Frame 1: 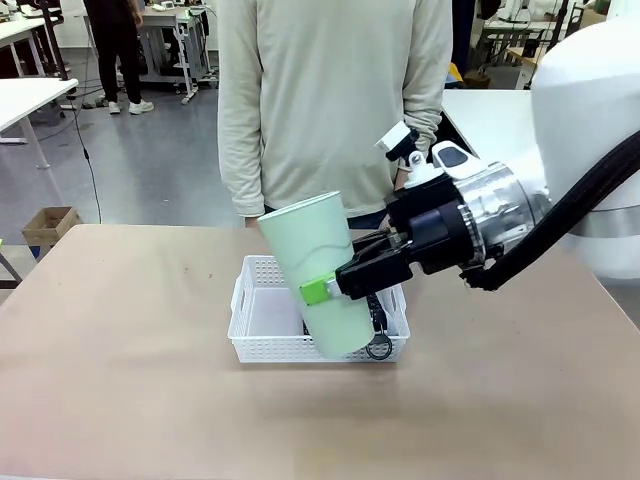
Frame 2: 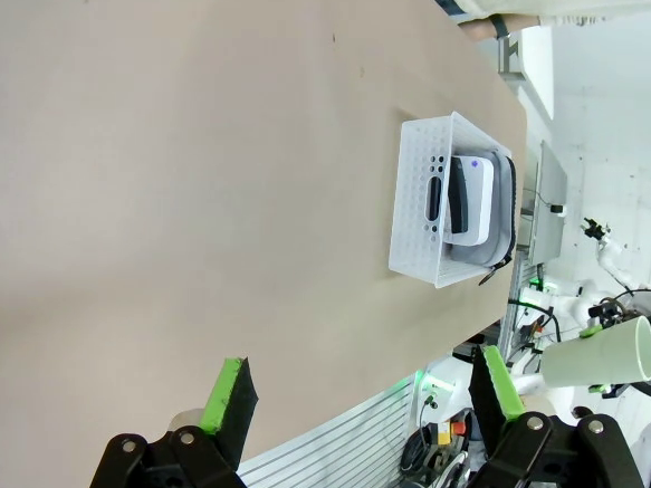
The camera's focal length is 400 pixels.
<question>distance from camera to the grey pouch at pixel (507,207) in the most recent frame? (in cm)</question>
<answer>about 60.1 centimetres</answer>
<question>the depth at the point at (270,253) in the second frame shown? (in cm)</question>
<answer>about 36.0 centimetres</answer>
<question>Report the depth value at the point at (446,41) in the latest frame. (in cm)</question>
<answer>about 57.8 centimetres</answer>
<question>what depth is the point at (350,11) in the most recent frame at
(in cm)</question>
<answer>about 39.2 centimetres</answer>
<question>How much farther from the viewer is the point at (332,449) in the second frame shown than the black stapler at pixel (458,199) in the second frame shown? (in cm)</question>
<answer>about 16.6 centimetres</answer>
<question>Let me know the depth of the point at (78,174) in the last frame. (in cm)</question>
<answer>about 22.1 centimetres</answer>
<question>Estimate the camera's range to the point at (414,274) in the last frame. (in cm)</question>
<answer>about 48.8 centimetres</answer>
